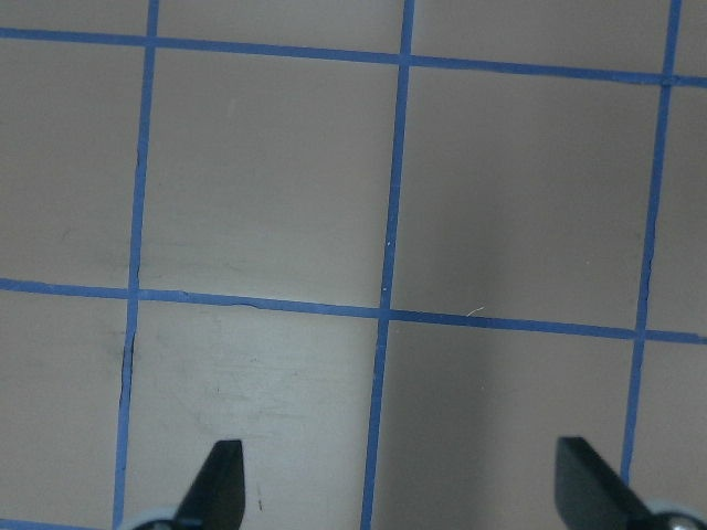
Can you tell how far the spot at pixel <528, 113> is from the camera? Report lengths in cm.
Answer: 47.5 centimetres
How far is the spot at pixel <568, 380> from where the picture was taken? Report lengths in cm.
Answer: 48.0 centimetres
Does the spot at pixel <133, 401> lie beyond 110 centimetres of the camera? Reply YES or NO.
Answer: NO
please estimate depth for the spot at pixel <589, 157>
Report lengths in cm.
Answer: 47.4 centimetres
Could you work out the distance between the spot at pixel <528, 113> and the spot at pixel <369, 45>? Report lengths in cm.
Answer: 16.1 centimetres
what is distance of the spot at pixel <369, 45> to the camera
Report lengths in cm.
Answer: 47.7 centimetres
